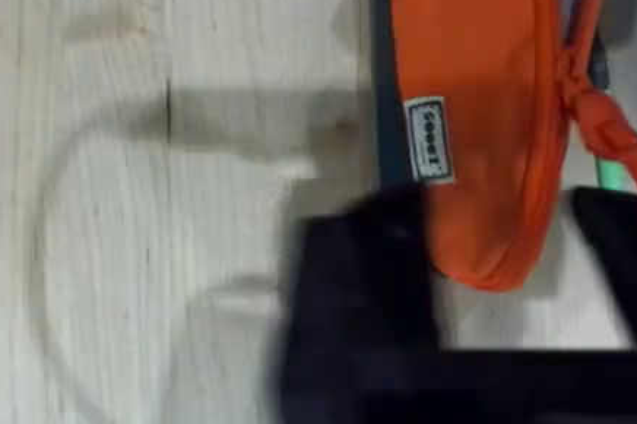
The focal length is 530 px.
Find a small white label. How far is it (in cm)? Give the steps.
Pixel: (427, 123)
Endpoints: (423, 98), (434, 181)
Size in pixels = sqrt((434 - 423)**2 + (181 - 98)**2) = 84 px
True size ~ 3.4 cm
Distance = focal length * true size / size in pixels = 530 * 3.4 / 84 = 21.5 cm
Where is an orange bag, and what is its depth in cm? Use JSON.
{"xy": [491, 57], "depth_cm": 19.5}
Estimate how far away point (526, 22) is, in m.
0.188
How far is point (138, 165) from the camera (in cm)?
25.1
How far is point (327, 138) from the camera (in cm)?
26.3
